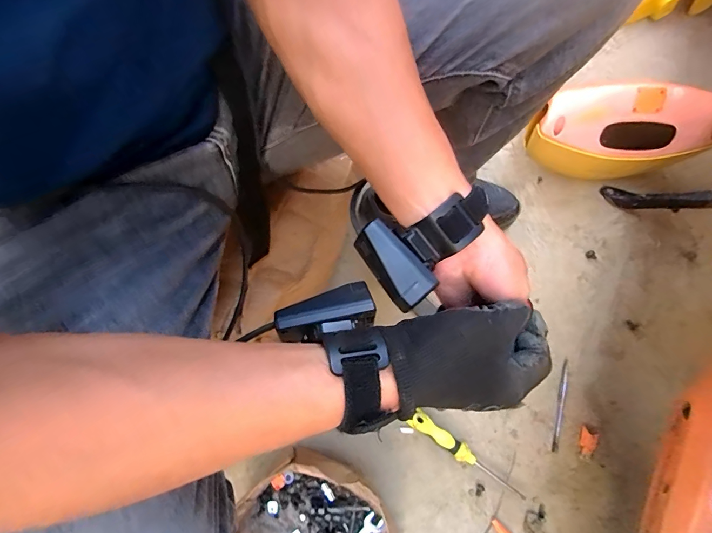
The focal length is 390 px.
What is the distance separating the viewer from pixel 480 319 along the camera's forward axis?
249 millimetres

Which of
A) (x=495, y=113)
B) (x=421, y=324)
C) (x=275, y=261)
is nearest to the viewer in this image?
(x=421, y=324)

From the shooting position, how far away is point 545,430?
0.59 meters

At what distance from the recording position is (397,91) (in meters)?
0.26

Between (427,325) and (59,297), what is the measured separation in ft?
0.73

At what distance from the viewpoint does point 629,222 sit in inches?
27.82

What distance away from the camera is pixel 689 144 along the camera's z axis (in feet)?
2.02

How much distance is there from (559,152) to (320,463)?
24.00 inches

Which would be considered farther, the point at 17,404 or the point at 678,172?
the point at 678,172

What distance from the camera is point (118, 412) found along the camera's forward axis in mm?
158

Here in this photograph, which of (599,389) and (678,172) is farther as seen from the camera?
(678,172)

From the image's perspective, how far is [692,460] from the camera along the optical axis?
38.4 cm

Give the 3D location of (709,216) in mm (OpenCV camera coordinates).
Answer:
(634, -90, 693)

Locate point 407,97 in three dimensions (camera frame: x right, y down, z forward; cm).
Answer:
(3.5, -11.4, 26.2)

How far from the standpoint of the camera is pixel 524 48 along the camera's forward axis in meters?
0.28

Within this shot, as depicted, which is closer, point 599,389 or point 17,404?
point 17,404

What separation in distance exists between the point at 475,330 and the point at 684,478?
33.4 centimetres

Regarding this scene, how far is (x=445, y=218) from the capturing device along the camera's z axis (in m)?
0.28

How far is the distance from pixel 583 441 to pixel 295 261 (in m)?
0.51

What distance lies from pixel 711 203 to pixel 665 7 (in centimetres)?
51.0

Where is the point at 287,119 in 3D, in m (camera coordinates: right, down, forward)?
(-0.061, -0.131, 0.344)

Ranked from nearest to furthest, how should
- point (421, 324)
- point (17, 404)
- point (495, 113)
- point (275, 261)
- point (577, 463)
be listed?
point (17, 404) → point (421, 324) → point (495, 113) → point (275, 261) → point (577, 463)
